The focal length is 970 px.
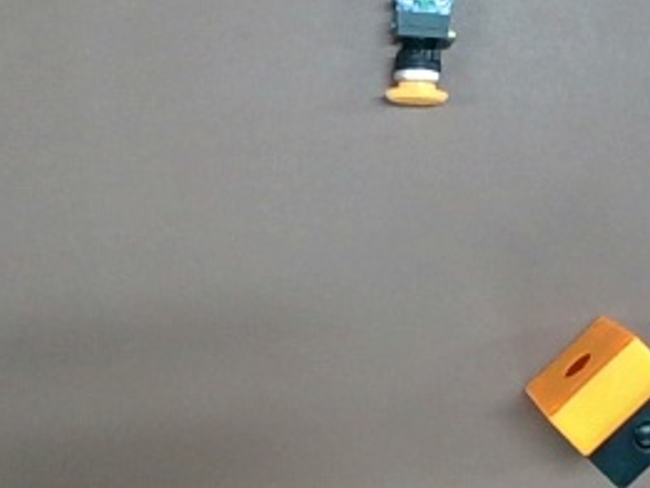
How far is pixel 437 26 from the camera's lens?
0.60 m

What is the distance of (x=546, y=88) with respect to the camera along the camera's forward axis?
0.63m

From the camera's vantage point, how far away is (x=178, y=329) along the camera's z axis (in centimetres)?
64.2

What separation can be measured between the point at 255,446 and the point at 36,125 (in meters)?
0.26

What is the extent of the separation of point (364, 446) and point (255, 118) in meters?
0.23

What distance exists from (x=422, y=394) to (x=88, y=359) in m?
0.23

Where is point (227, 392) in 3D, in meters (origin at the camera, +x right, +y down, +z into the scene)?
(-0.065, 0.100, 0.646)

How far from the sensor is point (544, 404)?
1.971ft

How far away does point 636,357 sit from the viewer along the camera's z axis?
0.57m

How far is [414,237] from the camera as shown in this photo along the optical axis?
0.64 meters

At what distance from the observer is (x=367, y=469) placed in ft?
2.14

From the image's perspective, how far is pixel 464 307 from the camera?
0.64 metres

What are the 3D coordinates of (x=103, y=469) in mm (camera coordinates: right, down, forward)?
(-151, 154, 651)

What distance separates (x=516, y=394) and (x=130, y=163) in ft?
0.98

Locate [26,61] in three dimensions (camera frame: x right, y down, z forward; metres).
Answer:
(-0.193, -0.118, 0.624)

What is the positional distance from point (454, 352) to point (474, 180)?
0.12m

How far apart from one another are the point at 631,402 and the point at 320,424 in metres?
0.20

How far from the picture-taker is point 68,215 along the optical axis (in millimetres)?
634
